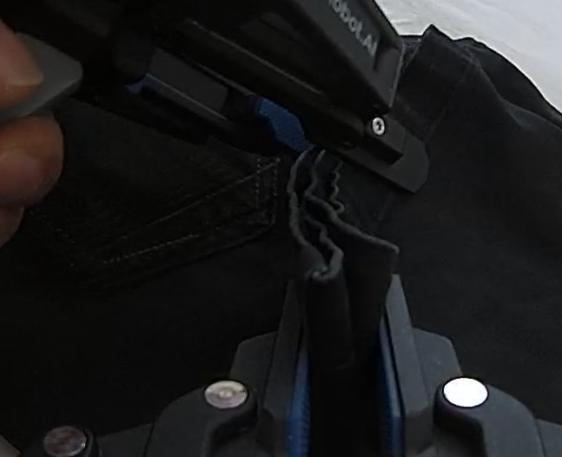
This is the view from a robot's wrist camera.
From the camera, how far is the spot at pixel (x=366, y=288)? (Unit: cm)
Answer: From the lens, the spot at pixel (x=366, y=288) is about 10.5 cm away.
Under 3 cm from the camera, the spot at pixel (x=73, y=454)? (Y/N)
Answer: N
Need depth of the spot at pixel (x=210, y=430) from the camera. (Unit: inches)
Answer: The range from the camera to the spot at pixel (x=210, y=430) is 3.1 in.
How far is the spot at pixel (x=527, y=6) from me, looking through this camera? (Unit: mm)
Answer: The spot at pixel (x=527, y=6) lies at roughly 381 mm from the camera.
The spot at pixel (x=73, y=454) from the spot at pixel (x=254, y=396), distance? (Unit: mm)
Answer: As the crow flies, the spot at pixel (x=73, y=454) to the spot at pixel (x=254, y=396) is 32 mm.
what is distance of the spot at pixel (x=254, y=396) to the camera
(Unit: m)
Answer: The camera is separated from the spot at pixel (x=254, y=396) by 0.088 m.
